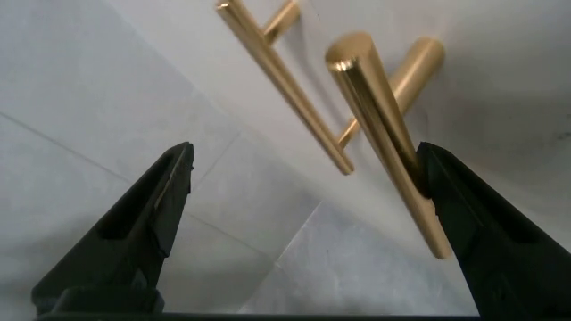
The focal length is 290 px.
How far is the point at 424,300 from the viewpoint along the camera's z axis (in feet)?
2.05

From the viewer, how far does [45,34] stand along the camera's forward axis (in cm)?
36.9

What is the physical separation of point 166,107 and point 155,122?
31 millimetres

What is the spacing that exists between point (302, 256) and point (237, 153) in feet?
1.28

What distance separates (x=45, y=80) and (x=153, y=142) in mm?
167

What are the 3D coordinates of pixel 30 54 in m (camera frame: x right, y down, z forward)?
(-0.327, -0.135, 0.370)

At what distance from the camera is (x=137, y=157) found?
49.7 cm

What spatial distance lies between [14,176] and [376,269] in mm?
721

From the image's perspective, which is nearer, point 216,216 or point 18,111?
point 18,111

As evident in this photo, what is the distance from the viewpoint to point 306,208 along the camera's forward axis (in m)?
0.80

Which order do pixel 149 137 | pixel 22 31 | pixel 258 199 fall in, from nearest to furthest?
pixel 22 31
pixel 149 137
pixel 258 199

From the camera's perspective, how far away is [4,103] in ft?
1.23

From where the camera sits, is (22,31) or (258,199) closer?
(22,31)

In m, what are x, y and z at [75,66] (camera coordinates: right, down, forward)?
(-0.291, -0.130, 0.400)

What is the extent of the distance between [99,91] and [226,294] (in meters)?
0.57

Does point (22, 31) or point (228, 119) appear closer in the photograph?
point (22, 31)

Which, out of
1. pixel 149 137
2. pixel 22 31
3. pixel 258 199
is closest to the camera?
pixel 22 31

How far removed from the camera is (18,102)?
15.02 inches

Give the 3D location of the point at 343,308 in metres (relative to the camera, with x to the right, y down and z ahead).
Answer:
(0.142, 0.362, 0.711)

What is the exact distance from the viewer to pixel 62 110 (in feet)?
1.35

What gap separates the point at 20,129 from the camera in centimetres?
39.5

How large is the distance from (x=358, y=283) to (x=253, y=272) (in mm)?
273

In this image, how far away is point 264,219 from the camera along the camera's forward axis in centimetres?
72.2
